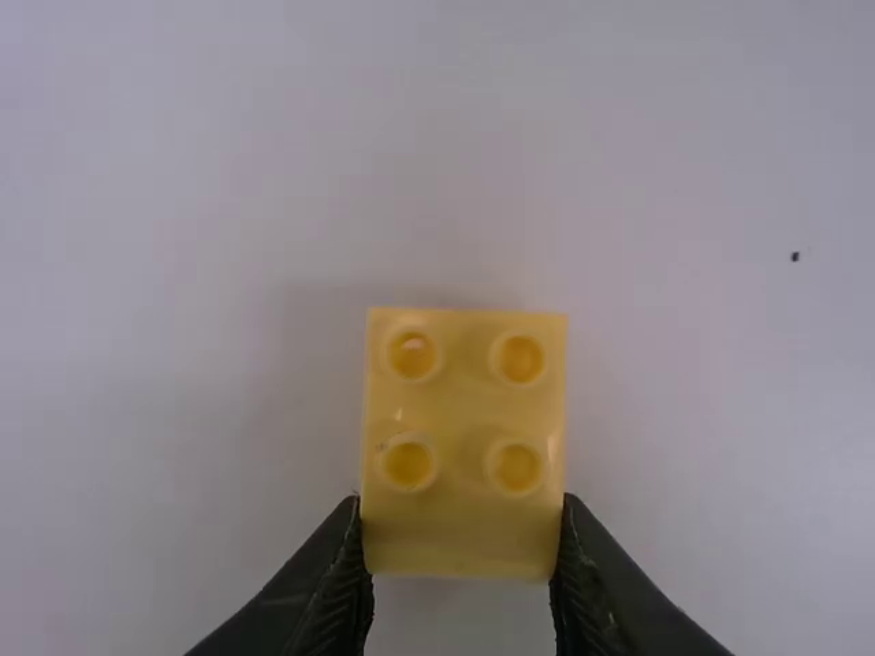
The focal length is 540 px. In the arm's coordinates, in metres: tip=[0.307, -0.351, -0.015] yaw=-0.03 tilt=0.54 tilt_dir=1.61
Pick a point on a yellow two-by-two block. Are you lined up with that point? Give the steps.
Yellow two-by-two block: pixel (464, 444)
Where the gripper would land: (451, 526)
Error right in the image ≈ 0.003 m
Error up in the image ≈ 0.016 m
Image right, in the arm's axes = (cos(yaw), sin(yaw)) = (cos(-0.03), sin(-0.03)) = (1.000, -0.030)
Image up, in the arm's axes = (-sin(yaw), cos(yaw)) = (0.030, 1.000)
Move = error right × image right + error up × image up = 0.003 × (1.000, -0.030) + 0.016 × (0.030, 1.000) = (0.003, 0.016) m
New position = tip + move = (0.307, -0.351) + (0.003, 0.016) = (0.310, -0.335) m
Distance to move = √(0.003² + 0.016²) = 0.016 m
Lined up (within 0.02 m)? 0.016 < 0.02, so yes
